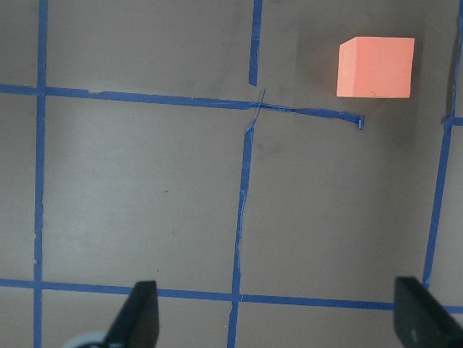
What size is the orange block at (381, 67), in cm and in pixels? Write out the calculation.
True size ≈ 7.9 cm
Edge pixels: (338, 66), (411, 68)
Size in the image = √((411 - 338)² + (68 - 66)²) = 73 px
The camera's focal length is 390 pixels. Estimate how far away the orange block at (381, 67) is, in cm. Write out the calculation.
Distance = focal length × true size / size in the image = 390 × 7.9 / 73 = 42.2 cm
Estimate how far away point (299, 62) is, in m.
0.451
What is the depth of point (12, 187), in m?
0.462
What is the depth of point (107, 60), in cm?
44.7
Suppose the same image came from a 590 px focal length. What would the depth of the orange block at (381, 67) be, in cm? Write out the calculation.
Distance = focal length × true size / size in the image = 590 × 7.9 / 73 = 63.8 cm
